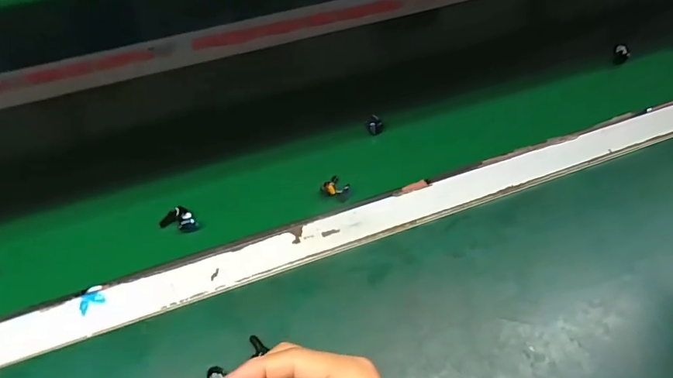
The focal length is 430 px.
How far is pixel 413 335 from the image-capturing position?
0.363m

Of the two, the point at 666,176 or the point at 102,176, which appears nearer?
the point at 666,176

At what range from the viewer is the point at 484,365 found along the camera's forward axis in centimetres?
35.3

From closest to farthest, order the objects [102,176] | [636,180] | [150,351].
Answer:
[150,351]
[636,180]
[102,176]

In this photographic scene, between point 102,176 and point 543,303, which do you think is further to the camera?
point 102,176

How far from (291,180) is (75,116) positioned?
97.1 centimetres

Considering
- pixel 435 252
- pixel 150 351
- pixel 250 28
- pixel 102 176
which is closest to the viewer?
pixel 150 351

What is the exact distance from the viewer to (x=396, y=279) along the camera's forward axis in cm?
39.2

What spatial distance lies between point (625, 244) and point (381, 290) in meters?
0.244

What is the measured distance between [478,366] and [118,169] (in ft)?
4.067

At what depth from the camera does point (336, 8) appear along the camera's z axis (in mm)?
700

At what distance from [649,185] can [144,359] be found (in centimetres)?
51.4

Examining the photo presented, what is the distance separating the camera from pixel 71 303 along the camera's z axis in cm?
38.7

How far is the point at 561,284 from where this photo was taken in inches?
15.75

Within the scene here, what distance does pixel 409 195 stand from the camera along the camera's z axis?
0.458m

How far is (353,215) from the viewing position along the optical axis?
442 mm

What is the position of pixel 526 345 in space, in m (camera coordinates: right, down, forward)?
(0.159, 0.131, 0.364)

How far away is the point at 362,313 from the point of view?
378 millimetres

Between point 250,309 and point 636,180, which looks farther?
point 636,180

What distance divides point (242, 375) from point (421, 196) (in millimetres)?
271

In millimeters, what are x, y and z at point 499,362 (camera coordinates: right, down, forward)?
(134, 142, 357)

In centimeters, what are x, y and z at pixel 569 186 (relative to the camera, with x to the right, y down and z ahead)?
(24.2, -0.3, 45.1)

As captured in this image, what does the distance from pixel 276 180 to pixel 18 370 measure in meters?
0.292
